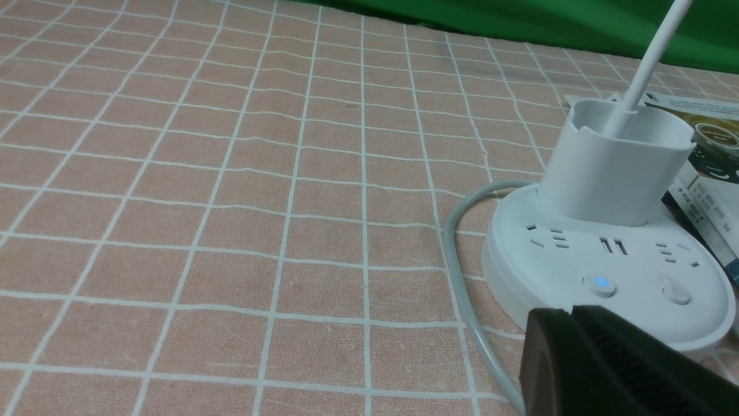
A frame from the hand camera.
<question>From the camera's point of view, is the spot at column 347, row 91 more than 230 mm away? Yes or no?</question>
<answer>yes</answer>
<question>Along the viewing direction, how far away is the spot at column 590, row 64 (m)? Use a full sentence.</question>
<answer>The estimated depth of the spot at column 590, row 64 from the camera is 0.591 m.</answer>
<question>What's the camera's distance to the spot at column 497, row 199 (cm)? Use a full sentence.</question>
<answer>The distance from the camera to the spot at column 497, row 199 is 36.9 cm.</answer>
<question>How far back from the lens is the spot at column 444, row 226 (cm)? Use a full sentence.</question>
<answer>The depth of the spot at column 444, row 226 is 33.5 cm.</answer>
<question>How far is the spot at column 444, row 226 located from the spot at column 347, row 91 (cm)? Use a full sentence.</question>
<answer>A string stretched from the spot at column 444, row 226 to the spot at column 347, row 91 would measure 18.9 cm.</answer>
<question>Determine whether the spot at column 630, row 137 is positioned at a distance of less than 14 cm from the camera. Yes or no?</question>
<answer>no</answer>
